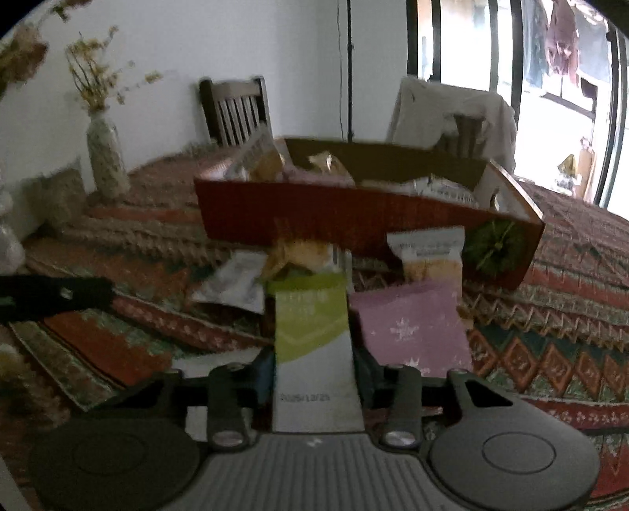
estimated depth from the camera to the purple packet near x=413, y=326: 0.17 m
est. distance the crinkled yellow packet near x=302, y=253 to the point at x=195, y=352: 0.11 m
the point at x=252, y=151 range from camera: 0.26 m
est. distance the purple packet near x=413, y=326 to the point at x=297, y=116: 1.64 m
